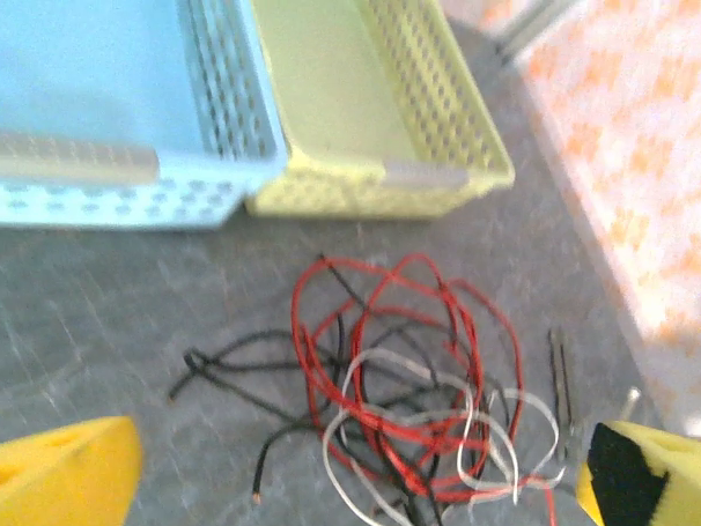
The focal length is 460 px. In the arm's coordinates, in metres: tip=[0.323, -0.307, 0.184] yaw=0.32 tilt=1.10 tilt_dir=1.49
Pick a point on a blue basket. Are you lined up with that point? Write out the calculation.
Blue basket: at (137, 120)
Going straight down, the gripper lands at: (155, 494)
Error right in the picture ≈ -0.057 m
Error up in the picture ≈ 0.211 m
Picture right, in the arm's axes = (cos(yaw), sin(yaw)) = (cos(0.32), sin(0.32)) = (0.949, 0.315)
Picture up, in the arm's axes = (-sin(yaw), cos(yaw)) = (-0.315, 0.949)
Move = error right × picture right + error up × picture up = -0.057 × (0.949, 0.315) + 0.211 × (-0.315, 0.949) = (-0.121, 0.182) m
New position = tip + move = (0.323, -0.307) + (-0.121, 0.182) = (0.202, -0.125) m
Distance to move = √((-0.121)² + 0.182²) = 0.219 m
Lined up (within 0.02 m)? 0.219 ≥ 0.02, so no
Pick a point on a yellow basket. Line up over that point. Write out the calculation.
Yellow basket: at (391, 133)
Going straight down, the gripper lands at: (155, 494)
Error right in the picture ≈ 0.147 m
Error up in the picture ≈ 0.316 m
Picture right, in the arm's axes = (cos(yaw), sin(yaw)) = (cos(0.32), sin(0.32)) = (0.949, 0.315)
Picture up, in the arm's axes = (-sin(yaw), cos(yaw)) = (-0.315, 0.949)
Move = error right × picture right + error up × picture up = 0.147 × (0.949, 0.315) + 0.316 × (-0.315, 0.949) = (0.040, 0.346) m
New position = tip + move = (0.323, -0.307) + (0.040, 0.346) = (0.363, 0.039) m
Distance to move = √(0.040² + 0.346²) = 0.348 m
Already lined up (within 0.02 m)? 0.348 ≥ 0.02, so no
